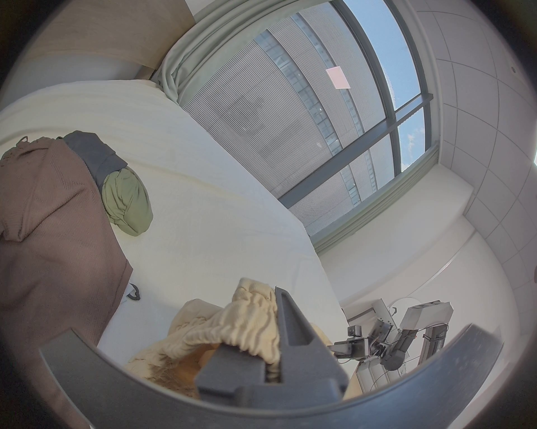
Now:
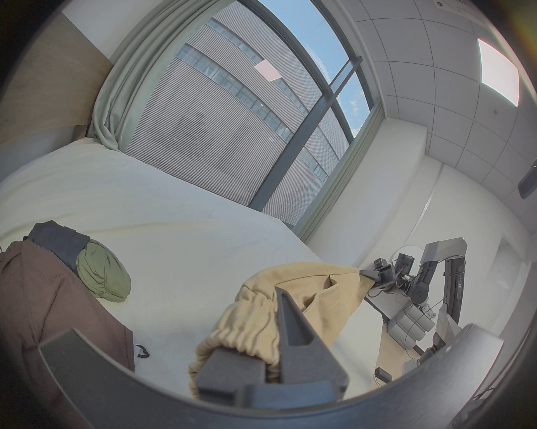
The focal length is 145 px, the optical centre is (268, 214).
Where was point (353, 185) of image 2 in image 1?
[382, 217]
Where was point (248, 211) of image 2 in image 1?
[277, 204]
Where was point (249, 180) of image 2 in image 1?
[286, 177]
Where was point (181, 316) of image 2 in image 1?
[185, 274]
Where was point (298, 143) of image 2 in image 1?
[343, 159]
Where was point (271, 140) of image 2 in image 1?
[318, 146]
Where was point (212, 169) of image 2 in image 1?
[255, 154]
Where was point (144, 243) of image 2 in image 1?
[174, 193]
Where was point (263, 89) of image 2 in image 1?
[327, 94]
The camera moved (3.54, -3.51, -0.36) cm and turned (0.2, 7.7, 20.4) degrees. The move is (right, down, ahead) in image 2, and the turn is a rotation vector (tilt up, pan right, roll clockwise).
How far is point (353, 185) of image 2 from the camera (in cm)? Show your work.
In image 1: (382, 217)
Lens distortion: too large to triangulate
Depth by eye ≈ 197.4 cm
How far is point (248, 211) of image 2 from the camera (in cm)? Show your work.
In image 1: (277, 204)
Lens distortion: small
Without the rotation = (277, 204) rotated by (-0.2, -7.7, -20.4) degrees = (254, 205)
Disparity in x = 254 - 248 = 6 px, too small to triangulate
Depth by eye ≈ 126.4 cm
